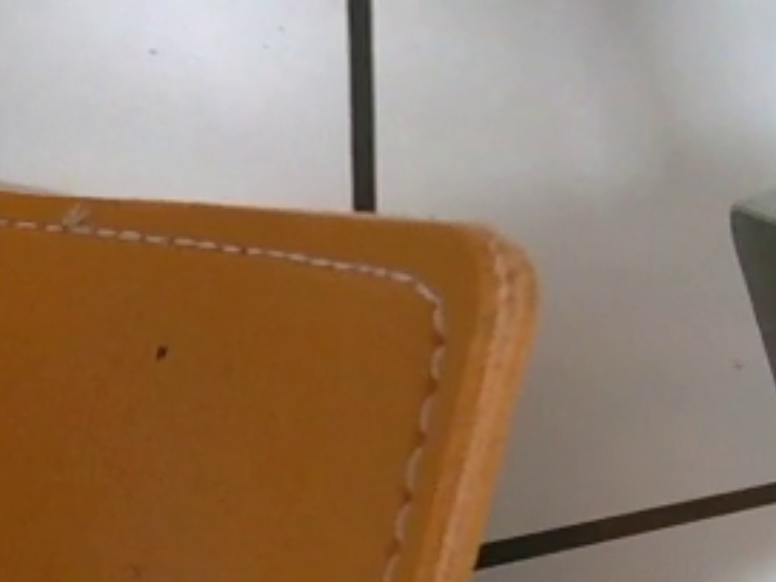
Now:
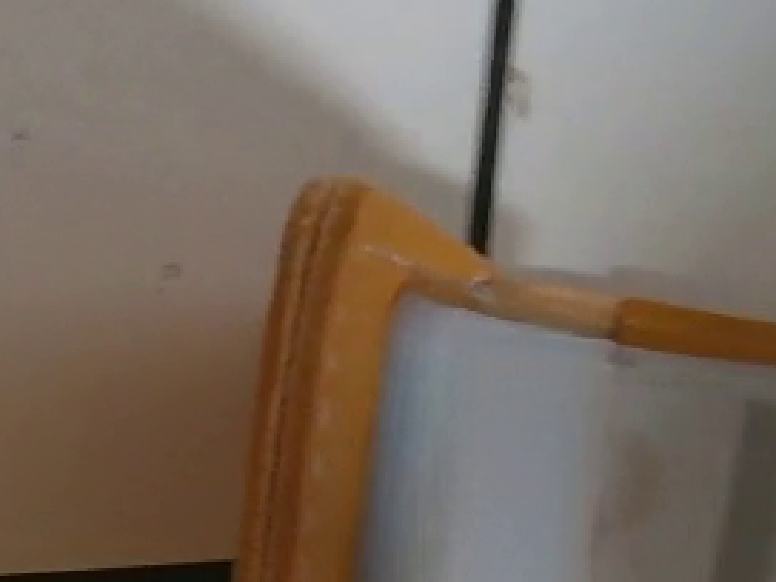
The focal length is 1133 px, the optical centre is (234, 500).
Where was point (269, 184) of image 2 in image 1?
out of view
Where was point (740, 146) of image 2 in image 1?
out of view
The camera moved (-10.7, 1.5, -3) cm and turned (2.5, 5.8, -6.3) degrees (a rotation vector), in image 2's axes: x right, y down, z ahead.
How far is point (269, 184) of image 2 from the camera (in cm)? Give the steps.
Same point in image 1: out of view, so can't triangulate
Depth ≈ 11.5 cm
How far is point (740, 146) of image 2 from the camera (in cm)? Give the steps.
Same point in image 1: out of view, so can't triangulate
Depth ≈ 15.5 cm
